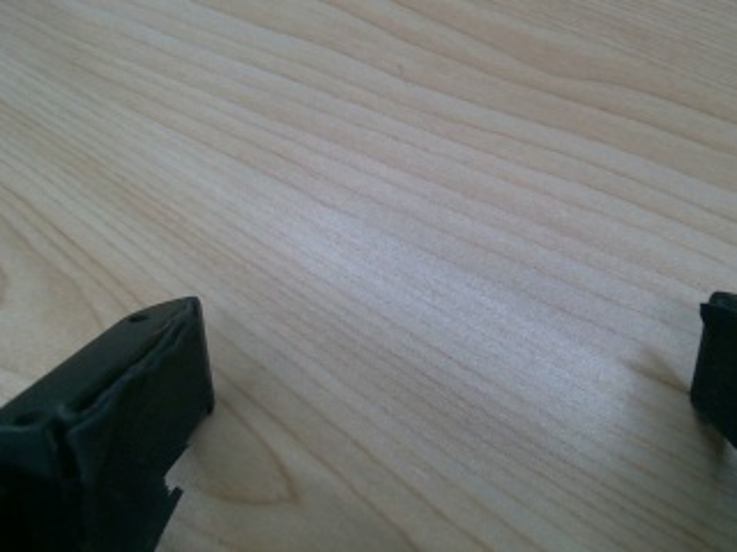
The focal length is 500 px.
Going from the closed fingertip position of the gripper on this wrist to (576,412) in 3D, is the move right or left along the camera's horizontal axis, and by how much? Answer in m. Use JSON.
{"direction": "right", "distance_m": 0.022}

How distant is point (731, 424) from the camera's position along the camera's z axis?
2.87 inches

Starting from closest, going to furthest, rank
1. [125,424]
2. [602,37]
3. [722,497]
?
[125,424] < [722,497] < [602,37]

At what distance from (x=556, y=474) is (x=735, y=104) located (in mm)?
108

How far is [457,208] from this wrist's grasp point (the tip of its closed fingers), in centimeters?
2.3

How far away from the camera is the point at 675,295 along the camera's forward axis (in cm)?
10.2

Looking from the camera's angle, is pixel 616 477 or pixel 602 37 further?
pixel 602 37

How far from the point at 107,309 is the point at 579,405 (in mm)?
99

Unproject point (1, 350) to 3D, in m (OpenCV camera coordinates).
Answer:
(-0.074, 0.015, 0.108)

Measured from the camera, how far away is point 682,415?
9.2cm

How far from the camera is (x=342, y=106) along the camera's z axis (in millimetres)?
132

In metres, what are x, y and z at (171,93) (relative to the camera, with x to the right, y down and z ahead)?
(-0.052, -0.049, 0.138)

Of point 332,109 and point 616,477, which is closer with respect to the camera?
point 616,477

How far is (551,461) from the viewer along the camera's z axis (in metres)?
0.090

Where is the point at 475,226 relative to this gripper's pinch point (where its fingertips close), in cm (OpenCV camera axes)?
(0.7, -1.8, 0.2)

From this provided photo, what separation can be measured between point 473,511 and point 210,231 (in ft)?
0.266

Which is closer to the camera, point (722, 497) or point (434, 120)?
point (722, 497)

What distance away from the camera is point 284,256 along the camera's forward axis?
11.3 cm

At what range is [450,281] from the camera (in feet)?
0.353

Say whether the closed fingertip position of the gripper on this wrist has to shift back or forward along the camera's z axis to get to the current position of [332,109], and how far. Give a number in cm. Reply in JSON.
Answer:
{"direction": "forward", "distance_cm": 2.1}

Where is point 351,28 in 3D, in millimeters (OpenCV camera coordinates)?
(-5, -72, 146)

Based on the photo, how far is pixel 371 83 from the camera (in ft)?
0.443

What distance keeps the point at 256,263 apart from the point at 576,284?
2.76 inches

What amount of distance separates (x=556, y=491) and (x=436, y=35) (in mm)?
122

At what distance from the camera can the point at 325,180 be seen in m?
0.122

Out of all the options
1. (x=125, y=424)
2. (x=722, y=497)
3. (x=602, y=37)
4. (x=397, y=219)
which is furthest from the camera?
(x=602, y=37)

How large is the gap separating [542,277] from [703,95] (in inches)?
2.87
